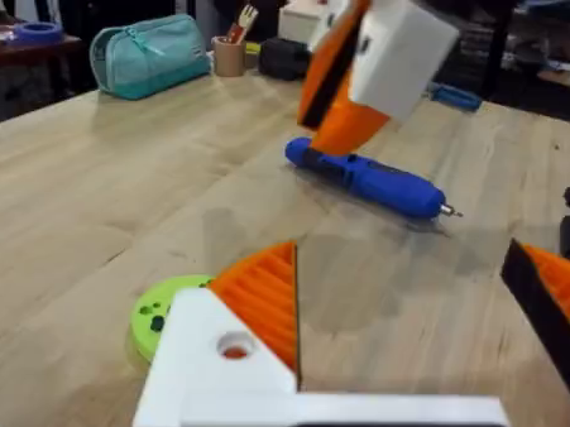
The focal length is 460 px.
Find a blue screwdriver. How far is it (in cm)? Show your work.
Pixel: (367, 183)
Edge pixels: (286, 146), (452, 212)
Size in the image = sqrt((452 - 286)^2 + (212 - 146)^2) = 179 px
True size ≈ 21.7 cm
Depth = focal length * true size / size in the image = 460 * 21.7 / 179 = 55.8 cm
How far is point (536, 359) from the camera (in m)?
0.372
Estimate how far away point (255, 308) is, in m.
0.125
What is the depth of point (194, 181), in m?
0.543
